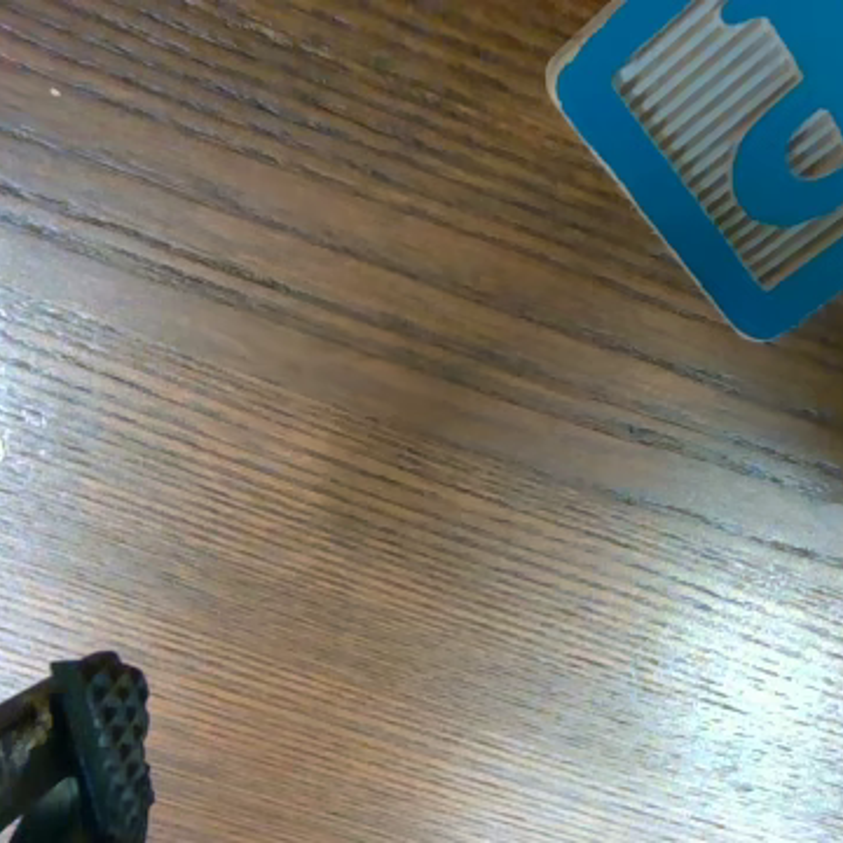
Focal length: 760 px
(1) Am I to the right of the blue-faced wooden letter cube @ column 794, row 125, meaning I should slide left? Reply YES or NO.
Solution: NO
